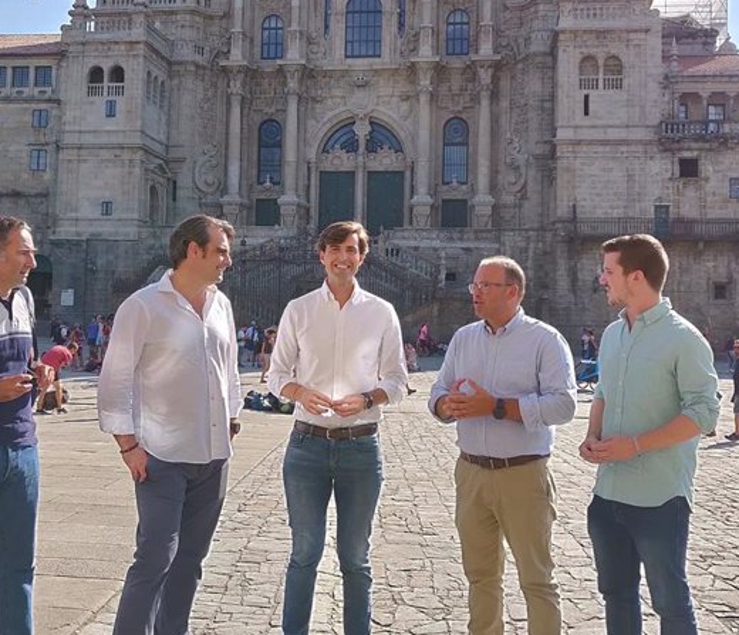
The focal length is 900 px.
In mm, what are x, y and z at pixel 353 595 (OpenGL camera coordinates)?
(-91, -1518, -4983)

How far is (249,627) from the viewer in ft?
18.8

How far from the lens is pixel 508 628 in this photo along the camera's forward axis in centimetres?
586

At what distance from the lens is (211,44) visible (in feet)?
150

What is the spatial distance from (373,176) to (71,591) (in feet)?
134

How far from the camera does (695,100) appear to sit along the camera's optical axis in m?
42.1

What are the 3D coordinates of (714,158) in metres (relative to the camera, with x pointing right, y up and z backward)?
(15.14, 7.01, -40.27)

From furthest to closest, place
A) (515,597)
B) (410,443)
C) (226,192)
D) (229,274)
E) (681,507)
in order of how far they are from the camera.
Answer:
(226,192)
(229,274)
(410,443)
(515,597)
(681,507)

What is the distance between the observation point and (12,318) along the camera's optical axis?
15.0 feet

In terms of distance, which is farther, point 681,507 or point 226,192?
point 226,192

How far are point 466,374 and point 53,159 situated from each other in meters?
42.0

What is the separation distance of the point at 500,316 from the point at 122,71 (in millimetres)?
40716

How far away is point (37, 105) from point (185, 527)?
140 feet

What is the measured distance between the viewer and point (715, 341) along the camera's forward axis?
3857 centimetres

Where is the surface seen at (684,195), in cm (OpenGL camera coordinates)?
(1386, 540, -4035)

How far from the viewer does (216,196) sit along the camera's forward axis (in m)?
45.6

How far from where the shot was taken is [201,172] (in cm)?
4544

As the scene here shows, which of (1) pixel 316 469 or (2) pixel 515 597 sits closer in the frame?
(1) pixel 316 469

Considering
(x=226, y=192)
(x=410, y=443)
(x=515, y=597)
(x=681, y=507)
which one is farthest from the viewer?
(x=226, y=192)

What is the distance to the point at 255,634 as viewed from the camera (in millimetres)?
5604

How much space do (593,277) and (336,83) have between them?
1665 centimetres

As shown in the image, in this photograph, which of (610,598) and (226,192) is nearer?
(610,598)

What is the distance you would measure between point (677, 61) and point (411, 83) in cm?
1262
